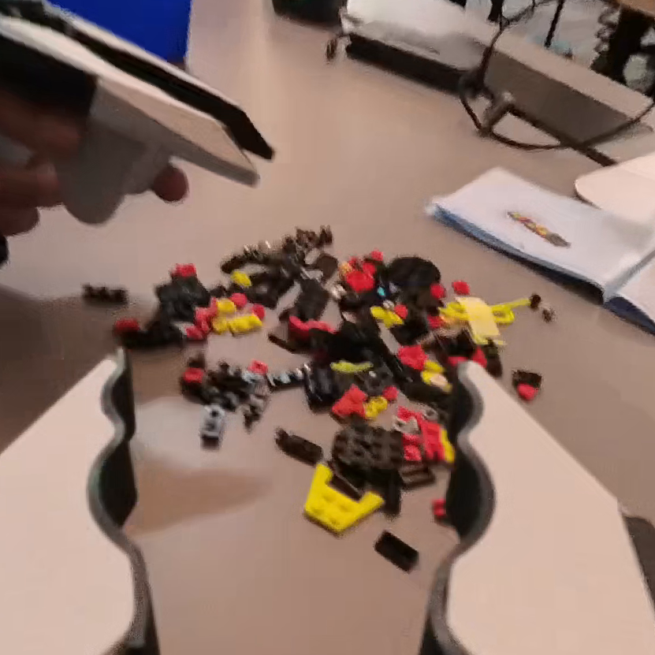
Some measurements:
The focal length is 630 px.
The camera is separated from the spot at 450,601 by 7.3 cm.
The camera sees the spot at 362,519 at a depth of 25.0 cm.
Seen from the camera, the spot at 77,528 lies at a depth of 8.1 cm.
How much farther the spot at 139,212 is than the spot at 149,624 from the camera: 32.7 cm.
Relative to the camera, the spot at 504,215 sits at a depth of 45.5 cm.
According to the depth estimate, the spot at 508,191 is 49.0 cm from the camera.
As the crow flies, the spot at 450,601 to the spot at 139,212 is 36.6 cm.
